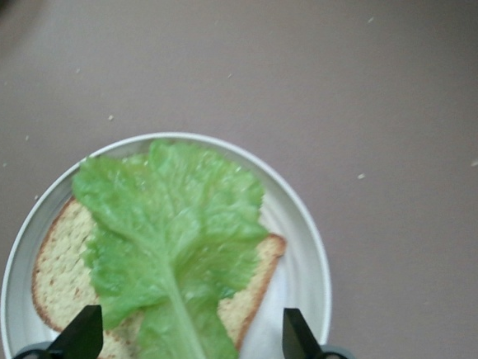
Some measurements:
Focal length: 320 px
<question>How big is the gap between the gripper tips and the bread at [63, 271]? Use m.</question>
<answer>0.090</answer>
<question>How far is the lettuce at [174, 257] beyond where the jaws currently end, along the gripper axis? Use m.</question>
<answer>0.013</answer>
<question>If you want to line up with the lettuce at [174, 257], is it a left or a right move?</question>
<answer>left</answer>
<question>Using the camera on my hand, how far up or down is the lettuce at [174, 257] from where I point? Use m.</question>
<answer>0.027 up</answer>
